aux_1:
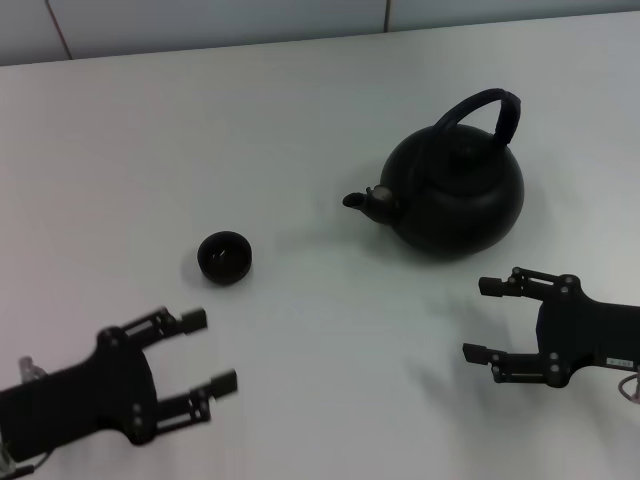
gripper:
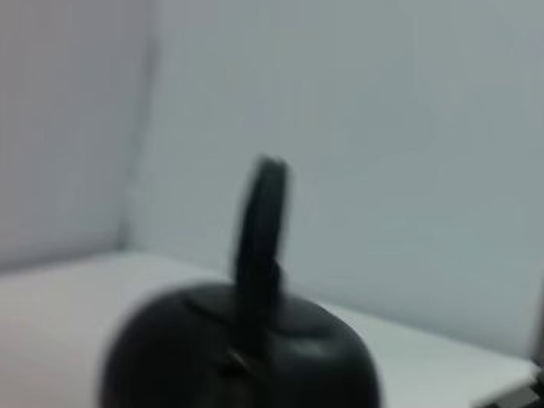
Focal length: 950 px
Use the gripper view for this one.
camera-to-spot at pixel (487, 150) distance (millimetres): 827
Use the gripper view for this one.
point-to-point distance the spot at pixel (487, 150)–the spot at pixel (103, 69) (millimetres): 342
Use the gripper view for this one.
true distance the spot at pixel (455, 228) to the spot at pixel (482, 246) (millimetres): 28
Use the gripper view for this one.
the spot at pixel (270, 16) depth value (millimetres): 879
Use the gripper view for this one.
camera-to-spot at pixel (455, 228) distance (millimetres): 842
